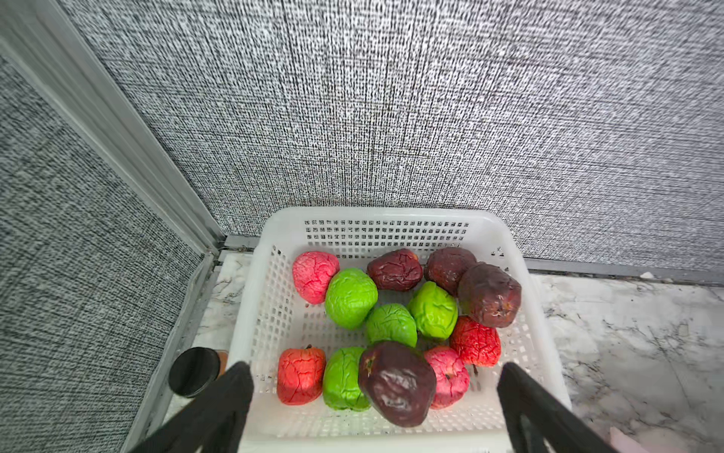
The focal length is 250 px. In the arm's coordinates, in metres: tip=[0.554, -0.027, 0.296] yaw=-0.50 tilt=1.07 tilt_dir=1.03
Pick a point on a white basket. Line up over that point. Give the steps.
White basket: pixel (280, 323)
Going straight down, the gripper lands at: (354, 401)
Offset right in the picture ≈ -0.100 m
Offset up in the picture ≈ 0.082 m
Picture right, in the arm's axes = (cos(yaw), sin(yaw)) = (cos(-0.50), sin(-0.50)) = (0.878, -0.479)
Picture up, in the arm's axes = (-sin(yaw), cos(yaw)) = (0.479, 0.878)
Move = offset right × picture right + offset up × picture up = -0.100 × (0.878, -0.479) + 0.082 × (0.479, 0.878) = (-0.049, 0.120) m
New position = tip + move = (0.554, -0.027) + (-0.049, 0.120) = (0.505, 0.093) m
Length of the move = √((-0.049)² + 0.120²) = 0.130 m
Lined up before the move (within 0.02 m)? 0.130 ≥ 0.02, so no
